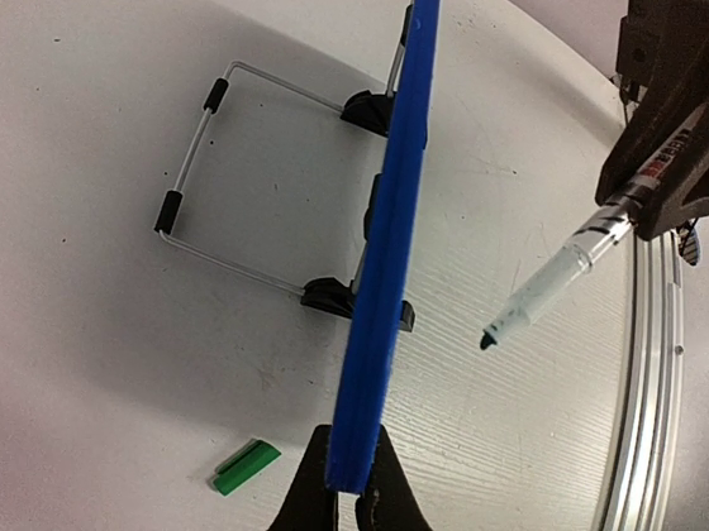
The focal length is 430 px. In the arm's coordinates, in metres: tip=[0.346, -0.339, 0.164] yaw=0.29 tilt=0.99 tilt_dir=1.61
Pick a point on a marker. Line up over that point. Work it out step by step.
Marker: pixel (610, 221)
Spot straight below the gripper: (258, 432)
Gap right in the picture ~ 0.049 m
Gap up in the picture ~ 0.044 m
Picture right, in the arm's axes = (cos(yaw), sin(yaw)) = (cos(0.29), sin(0.29)) = (0.958, 0.286)
Picture up, in the arm's axes = (-sin(yaw), cos(yaw)) = (-0.286, 0.958)
Move = gap right * picture right + gap up * picture up = 0.049 * (0.958, 0.286) + 0.044 * (-0.286, 0.958) = (0.034, 0.056) m
Goal = tip + move = (0.346, -0.339) + (0.034, 0.056) = (0.380, -0.283) m
Length of the move = sqrt(0.034**2 + 0.056**2) = 0.066 m
Lined up before the move (within 0.02 m)? 0.066 >= 0.02, so no
